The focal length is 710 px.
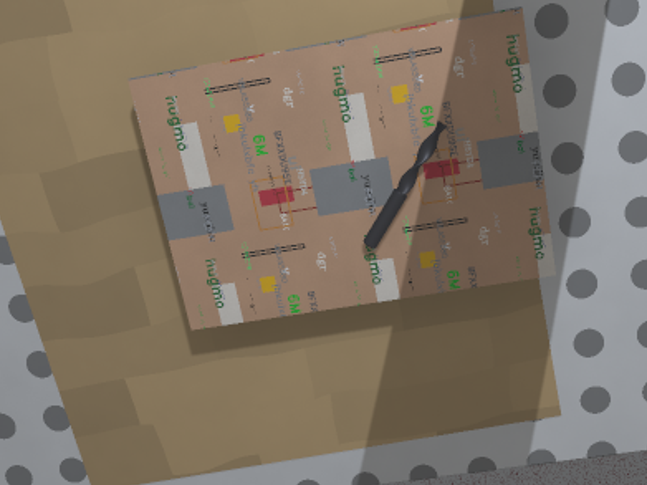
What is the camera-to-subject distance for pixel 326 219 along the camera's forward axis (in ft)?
1.28

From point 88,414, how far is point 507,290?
0.28 metres

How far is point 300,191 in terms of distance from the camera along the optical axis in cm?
39.0

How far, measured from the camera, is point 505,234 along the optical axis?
37.9 cm

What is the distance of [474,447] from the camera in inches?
17.25

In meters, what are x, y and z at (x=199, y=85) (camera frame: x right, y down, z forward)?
(-0.065, -0.083, 0.384)

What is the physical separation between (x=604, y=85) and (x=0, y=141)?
34.6cm

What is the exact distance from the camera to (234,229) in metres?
0.40

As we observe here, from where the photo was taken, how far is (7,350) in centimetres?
46.5

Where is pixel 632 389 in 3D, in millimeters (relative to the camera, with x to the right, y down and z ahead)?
(188, 90, 414)

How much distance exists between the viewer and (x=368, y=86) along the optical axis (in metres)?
0.37

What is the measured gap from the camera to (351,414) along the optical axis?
0.44 metres

